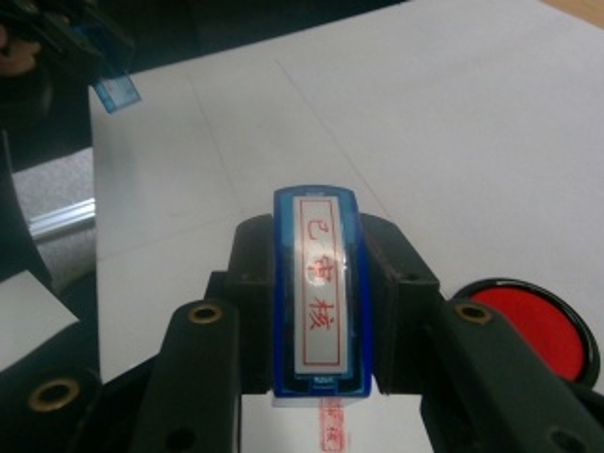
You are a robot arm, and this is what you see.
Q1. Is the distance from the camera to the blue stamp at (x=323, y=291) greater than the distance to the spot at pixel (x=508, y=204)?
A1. No.

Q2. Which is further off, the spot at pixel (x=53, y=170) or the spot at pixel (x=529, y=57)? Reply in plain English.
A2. The spot at pixel (x=53, y=170) is more distant.

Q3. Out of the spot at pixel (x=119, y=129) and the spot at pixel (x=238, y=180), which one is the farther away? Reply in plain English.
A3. The spot at pixel (x=119, y=129), by depth.

